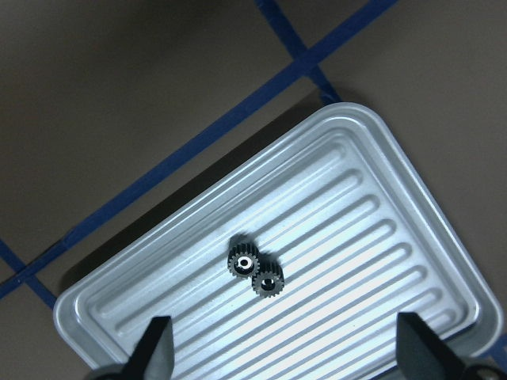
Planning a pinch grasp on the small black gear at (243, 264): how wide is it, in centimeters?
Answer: about 2 cm
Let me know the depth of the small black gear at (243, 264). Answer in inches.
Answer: about 10 in
